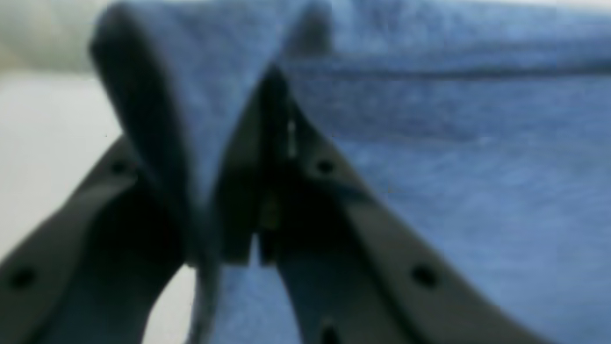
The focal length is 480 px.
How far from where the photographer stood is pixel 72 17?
59.4 centimetres

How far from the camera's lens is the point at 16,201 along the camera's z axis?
495 mm

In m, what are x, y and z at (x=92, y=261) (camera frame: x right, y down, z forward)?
(-0.032, 0.013, 0.069)

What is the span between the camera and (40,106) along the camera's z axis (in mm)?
571

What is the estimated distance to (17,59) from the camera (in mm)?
643

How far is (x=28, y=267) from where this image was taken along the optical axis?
6.2cm

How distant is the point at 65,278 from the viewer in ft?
0.20

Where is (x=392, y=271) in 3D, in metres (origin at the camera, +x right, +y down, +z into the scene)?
(0.011, 0.013, 0.068)

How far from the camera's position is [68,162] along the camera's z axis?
53.4cm

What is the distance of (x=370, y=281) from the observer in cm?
7.1

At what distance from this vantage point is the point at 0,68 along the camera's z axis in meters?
0.66

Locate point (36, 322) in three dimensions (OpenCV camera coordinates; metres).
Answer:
(-0.032, 0.018, 0.054)
